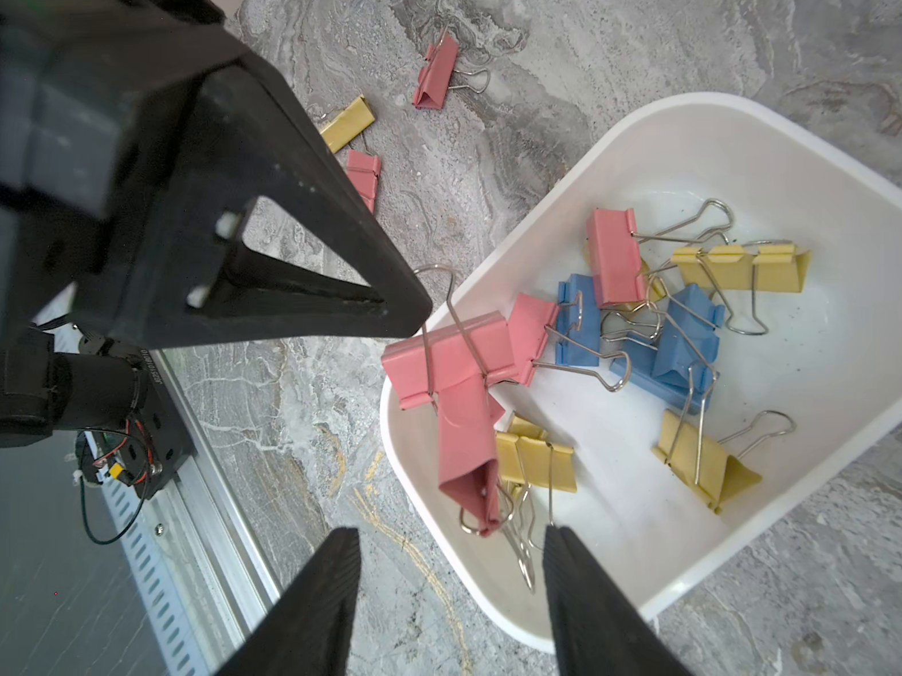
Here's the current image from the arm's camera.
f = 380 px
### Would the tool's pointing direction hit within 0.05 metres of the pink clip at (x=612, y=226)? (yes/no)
no

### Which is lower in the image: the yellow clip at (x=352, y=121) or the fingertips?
the fingertips

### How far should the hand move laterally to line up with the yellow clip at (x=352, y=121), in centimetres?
8.9 centimetres to the left

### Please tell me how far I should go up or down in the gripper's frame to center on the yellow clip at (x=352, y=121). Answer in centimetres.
8.8 centimetres up

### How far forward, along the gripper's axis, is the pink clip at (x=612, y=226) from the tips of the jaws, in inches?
6.2 inches

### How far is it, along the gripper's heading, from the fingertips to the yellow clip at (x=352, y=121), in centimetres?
30.2 centimetres

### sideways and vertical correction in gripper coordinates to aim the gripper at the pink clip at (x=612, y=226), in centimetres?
8.8 centimetres to the right; 3.8 centimetres up

